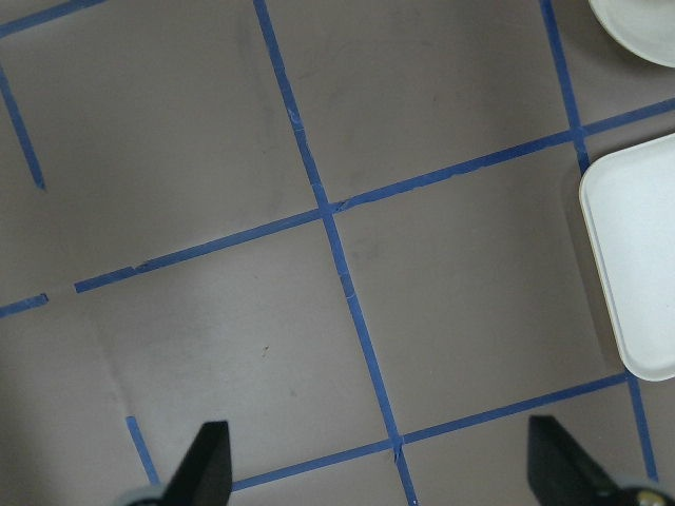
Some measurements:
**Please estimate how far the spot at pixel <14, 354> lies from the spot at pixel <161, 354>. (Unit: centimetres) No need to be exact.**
Approximately 15 cm.

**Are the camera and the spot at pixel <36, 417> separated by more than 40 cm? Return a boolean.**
True

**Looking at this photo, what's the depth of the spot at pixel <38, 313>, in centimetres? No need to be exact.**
The camera is 47 cm from the spot at pixel <38, 313>.

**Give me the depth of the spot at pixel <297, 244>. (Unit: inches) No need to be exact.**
Its depth is about 18 in.

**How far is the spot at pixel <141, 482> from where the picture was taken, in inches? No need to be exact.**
20 in, roughly.

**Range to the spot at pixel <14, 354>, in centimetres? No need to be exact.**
Roughly 48 cm from the viewpoint.

